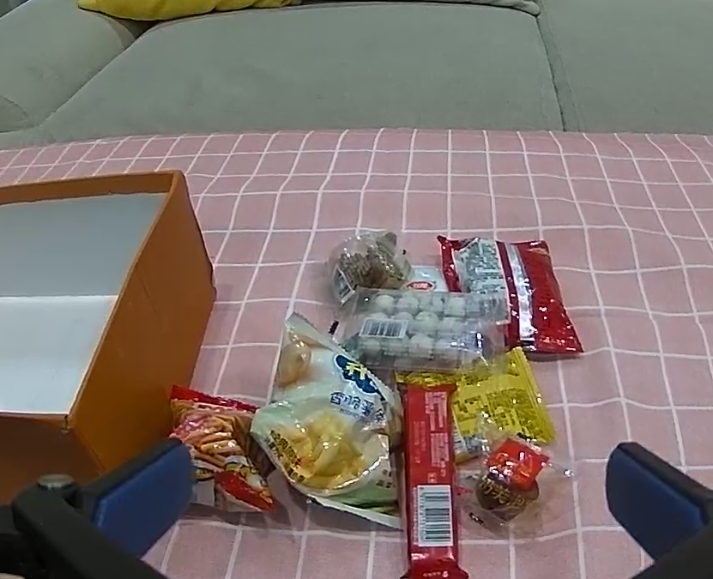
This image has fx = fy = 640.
- What's the straight distance from the beige sofa near column 411, row 60 over to the long red bar near column 429, row 471 in inches? Tell me briefly.
- Just about 24.7 inches.
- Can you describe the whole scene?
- A pile of packaged snacks in various colours lies on a pink cloth with a white grid pattern. An open orange-brown box with a pale interior stands on the left, and a grey-green sofa is in the background. Two dark gripper fingers with blue pads show at the lower edges.
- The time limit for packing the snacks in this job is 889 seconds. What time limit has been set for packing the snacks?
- The time limit is 889 seconds.
- Which of the long red bar near column 429, row 471 and the beige sofa near column 411, row 60 is at the front, depth-wise? Tell me briefly.
- The long red bar.
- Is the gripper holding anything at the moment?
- No, the gripper is open with nothing between its fingers.
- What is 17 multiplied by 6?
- 17 multiplied by 6 is 102.
